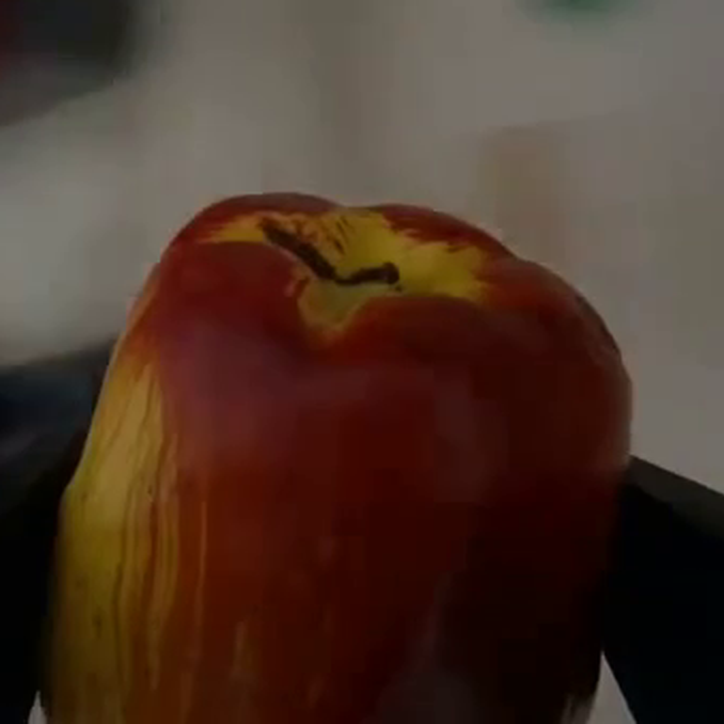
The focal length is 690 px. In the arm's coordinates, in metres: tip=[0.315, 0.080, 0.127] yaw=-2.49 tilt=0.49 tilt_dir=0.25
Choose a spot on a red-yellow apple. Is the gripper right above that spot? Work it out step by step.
Red-yellow apple: pixel (340, 468)
Where the gripper would land: (332, 467)
Error right in the picture: about 0.017 m
Error up in the picture: about 0.014 m
Picture right, in the arm's axes = (cos(yaw), sin(yaw)) = (cos(-2.49), sin(-2.49)) = (-0.795, -0.606)
Picture up, in the arm's axes = (-sin(yaw), cos(yaw)) = (0.606, -0.795)
Move = error right * picture right + error up * picture up = 0.017 * (-0.795, -0.606) + 0.014 * (0.606, -0.795) = (-0.005, -0.021) m
New position = tip + move = (0.315, 0.080) + (-0.005, -0.021) = (0.310, 0.059) m
Distance to move = sqrt((-0.005)^2 + (-0.021)^2) = 0.022 m
Lined up (within 0.02 m)? 0.022 >= 0.02, so no
